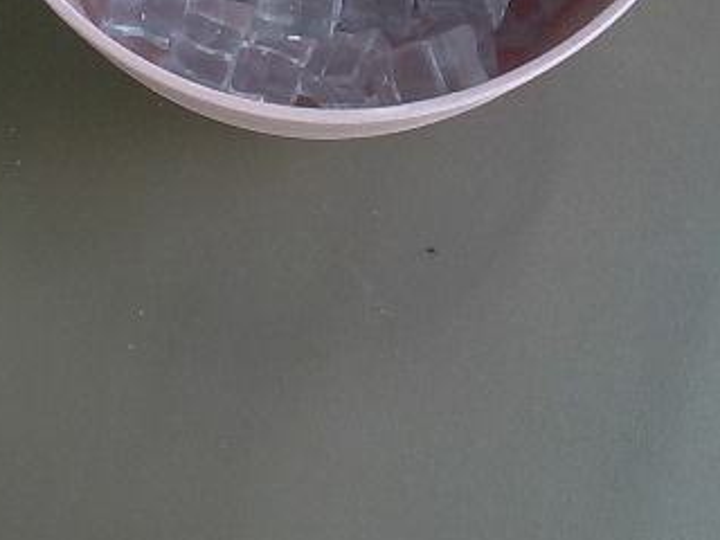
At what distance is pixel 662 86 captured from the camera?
0.37 meters

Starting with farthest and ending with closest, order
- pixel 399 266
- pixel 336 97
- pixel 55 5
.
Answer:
pixel 399 266
pixel 336 97
pixel 55 5

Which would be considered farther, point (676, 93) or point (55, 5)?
point (676, 93)

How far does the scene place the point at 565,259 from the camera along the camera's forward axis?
0.35m

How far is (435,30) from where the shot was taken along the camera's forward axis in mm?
293

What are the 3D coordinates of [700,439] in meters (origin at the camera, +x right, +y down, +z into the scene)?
(0.107, 0.054, 0.346)

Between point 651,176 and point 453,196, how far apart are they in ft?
0.21

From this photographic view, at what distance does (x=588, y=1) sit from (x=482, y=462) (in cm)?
14.2

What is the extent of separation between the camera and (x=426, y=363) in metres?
0.34

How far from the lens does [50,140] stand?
1.124 ft

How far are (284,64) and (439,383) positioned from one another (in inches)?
4.53

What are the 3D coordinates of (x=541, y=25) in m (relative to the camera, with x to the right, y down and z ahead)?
(0.050, -0.068, 0.304)

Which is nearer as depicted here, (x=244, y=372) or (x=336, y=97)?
(x=336, y=97)

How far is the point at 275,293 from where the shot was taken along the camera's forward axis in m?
0.34

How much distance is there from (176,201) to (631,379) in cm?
15.8

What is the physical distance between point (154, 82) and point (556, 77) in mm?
160

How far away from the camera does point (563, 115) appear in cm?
36.1

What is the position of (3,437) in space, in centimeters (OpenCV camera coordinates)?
(-11.5, 5.4, 32.3)

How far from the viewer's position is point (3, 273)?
0.33 meters

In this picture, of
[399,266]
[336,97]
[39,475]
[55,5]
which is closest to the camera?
[55,5]

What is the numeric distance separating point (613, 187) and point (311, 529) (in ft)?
0.49

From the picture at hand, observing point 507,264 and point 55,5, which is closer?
point 55,5

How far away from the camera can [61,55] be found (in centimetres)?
34.9
